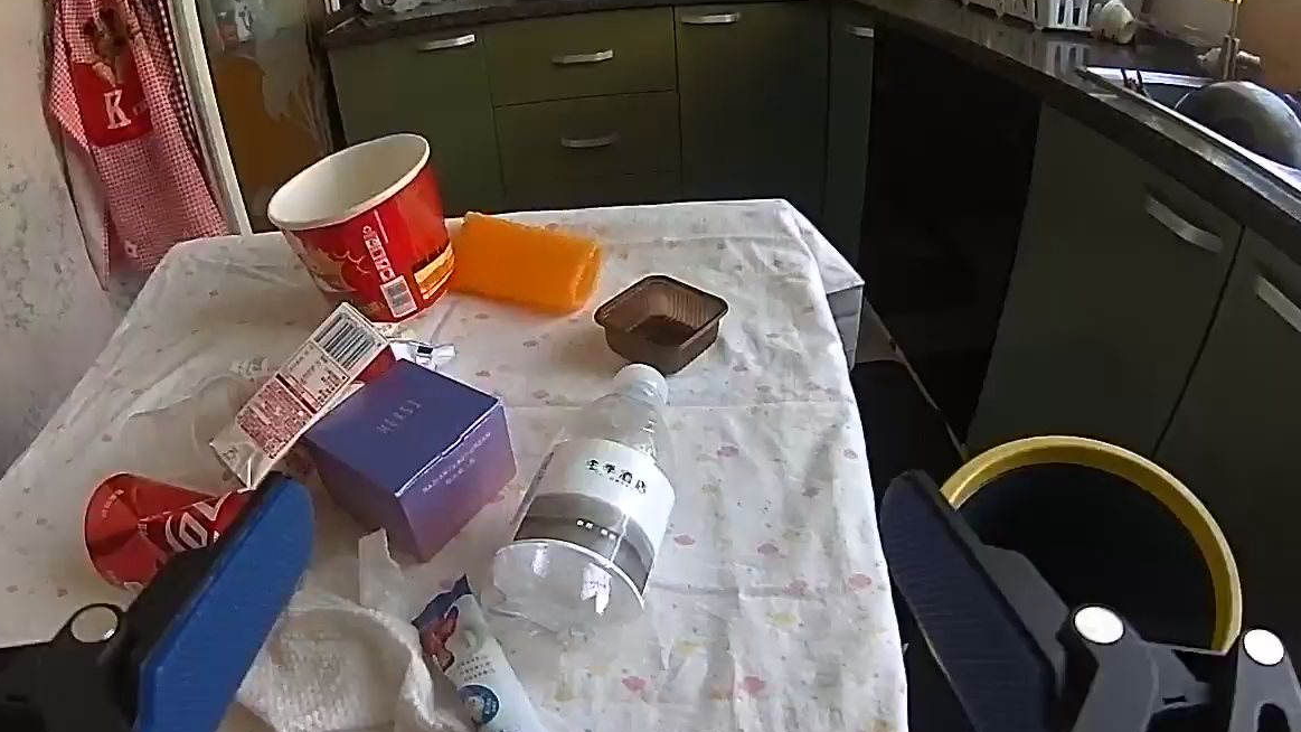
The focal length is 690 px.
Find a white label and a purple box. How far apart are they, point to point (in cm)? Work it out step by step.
White label: at (605, 472), depth ≈ 29.3 cm
Purple box: at (413, 452), depth ≈ 31.4 cm
Gap across the image ≈ 9.1 cm
Depth gap = 31.4 - 29.3 = 2.1 cm
Straight-line distance = √(gap across the image² + depth gap²) = √(9.1² + 2.1²) = 9.3 cm
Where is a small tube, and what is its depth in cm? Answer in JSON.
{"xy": [456, 634], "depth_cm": 25.5}
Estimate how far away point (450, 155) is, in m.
1.73
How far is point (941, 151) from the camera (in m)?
1.13
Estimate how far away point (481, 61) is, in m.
1.61
